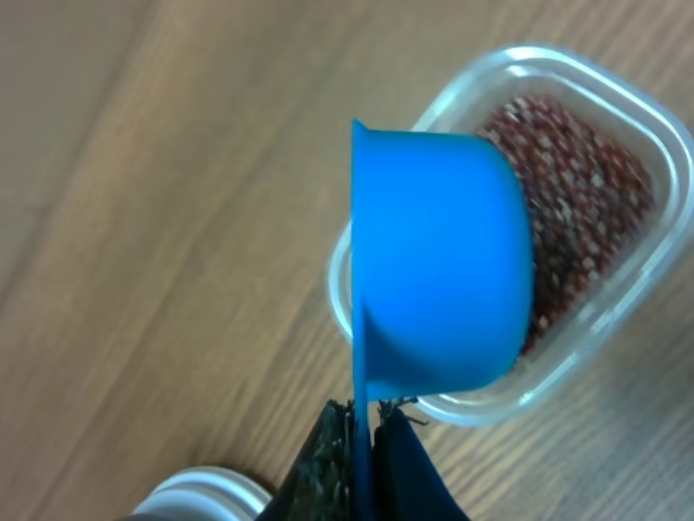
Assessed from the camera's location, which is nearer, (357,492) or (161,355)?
(357,492)

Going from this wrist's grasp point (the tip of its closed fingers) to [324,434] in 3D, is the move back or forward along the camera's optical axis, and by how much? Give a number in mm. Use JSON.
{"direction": "back", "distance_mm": 19}

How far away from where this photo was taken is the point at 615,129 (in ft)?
0.63

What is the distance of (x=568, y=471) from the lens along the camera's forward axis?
25.0 cm

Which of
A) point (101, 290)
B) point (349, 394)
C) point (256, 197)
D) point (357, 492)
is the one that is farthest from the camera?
point (101, 290)

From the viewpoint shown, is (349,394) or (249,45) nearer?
(349,394)

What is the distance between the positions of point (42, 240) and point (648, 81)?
48.8cm

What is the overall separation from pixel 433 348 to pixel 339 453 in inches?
1.09

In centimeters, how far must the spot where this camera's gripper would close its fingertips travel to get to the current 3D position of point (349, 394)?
21.9

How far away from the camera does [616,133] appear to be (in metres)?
0.19

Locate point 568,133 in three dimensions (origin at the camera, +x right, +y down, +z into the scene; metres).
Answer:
(0.105, -0.060, 0.213)

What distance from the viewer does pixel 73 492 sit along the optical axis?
1.386 feet

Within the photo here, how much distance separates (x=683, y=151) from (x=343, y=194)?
7.56 inches

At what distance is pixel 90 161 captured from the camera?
0.41 meters

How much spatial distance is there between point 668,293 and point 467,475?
0.497ft

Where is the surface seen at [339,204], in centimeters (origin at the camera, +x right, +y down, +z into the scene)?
(-0.5, -3.7, 31.1)

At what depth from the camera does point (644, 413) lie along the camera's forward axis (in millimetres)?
234

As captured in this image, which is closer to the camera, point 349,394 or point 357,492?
point 357,492

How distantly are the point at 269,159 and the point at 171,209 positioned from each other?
0.10m

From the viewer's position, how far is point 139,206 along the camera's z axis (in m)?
0.39

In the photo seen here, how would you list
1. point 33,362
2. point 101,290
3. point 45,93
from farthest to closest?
point 33,362 > point 101,290 > point 45,93

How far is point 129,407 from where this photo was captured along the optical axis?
39.4 cm

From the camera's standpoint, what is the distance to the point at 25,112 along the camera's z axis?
37.0 cm

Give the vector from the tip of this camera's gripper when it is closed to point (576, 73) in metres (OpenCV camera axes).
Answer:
(0.088, -0.111, 0.090)

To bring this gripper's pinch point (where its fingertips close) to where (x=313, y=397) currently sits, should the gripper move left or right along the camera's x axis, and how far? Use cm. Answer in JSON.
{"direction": "left", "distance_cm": 2.8}

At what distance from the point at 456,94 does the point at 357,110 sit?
0.11 meters

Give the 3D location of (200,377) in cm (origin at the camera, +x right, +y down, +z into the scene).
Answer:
(-11.0, 8.8, 36.1)
